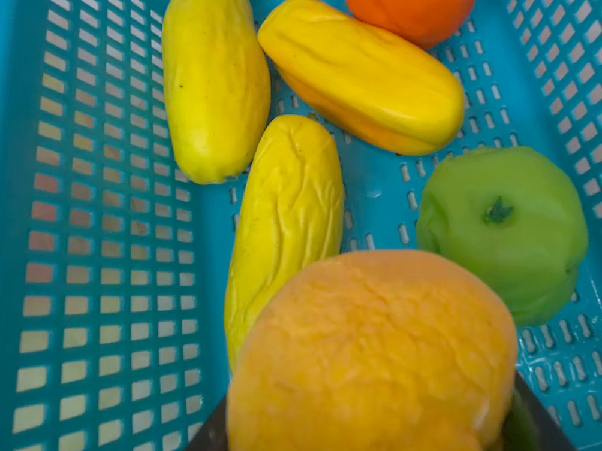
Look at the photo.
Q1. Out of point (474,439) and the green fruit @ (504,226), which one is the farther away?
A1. The green fruit @ (504,226)

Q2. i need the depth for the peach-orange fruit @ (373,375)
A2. About 7.0 cm

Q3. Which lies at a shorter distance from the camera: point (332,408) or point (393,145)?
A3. Point (332,408)

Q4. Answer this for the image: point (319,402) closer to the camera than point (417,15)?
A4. Yes

